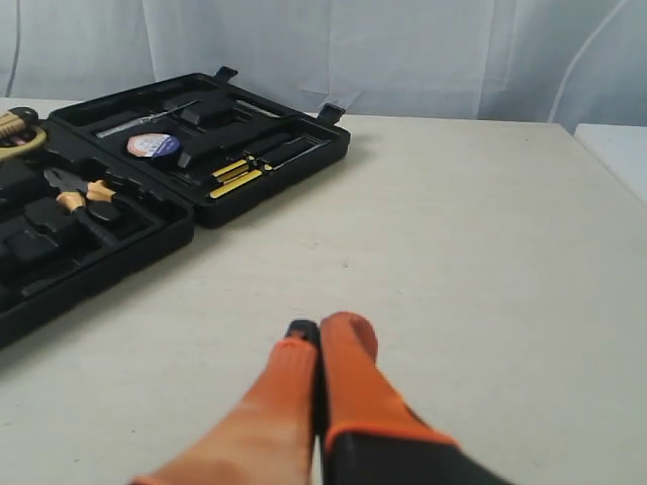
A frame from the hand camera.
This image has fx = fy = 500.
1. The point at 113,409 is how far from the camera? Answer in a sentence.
The camera sees the point at 113,409 at a depth of 29.0 cm.
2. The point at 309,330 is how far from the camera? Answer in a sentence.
The camera sees the point at 309,330 at a depth of 10.7 cm.
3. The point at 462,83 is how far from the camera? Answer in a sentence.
The camera sees the point at 462,83 at a depth of 69.3 cm.
